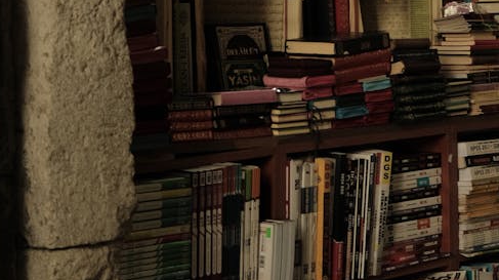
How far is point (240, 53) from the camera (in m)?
4.01
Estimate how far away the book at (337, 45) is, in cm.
400.8
